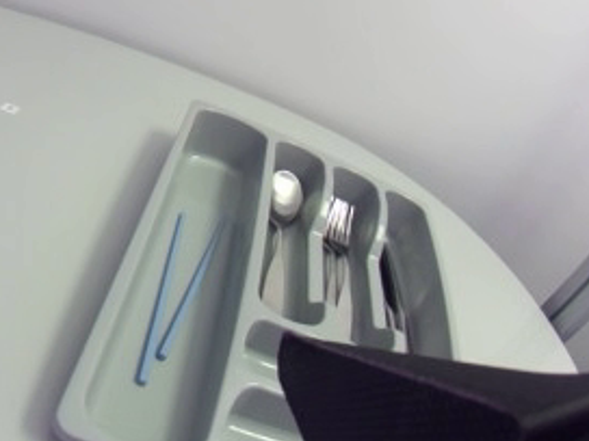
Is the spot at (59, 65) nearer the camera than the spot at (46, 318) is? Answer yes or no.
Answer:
No
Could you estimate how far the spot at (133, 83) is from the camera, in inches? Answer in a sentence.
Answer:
The z-distance from the camera to the spot at (133, 83) is 22.6 inches.
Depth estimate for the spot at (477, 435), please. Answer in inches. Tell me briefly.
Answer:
The scene depth at the spot at (477, 435) is 2.1 inches.
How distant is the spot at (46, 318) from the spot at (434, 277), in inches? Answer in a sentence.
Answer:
The distance of the spot at (434, 277) from the spot at (46, 318) is about 13.9 inches.
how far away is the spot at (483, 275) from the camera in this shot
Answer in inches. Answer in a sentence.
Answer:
From where the picture was taken, the spot at (483, 275) is about 25.2 inches away.
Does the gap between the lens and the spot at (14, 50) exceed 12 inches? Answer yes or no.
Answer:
Yes
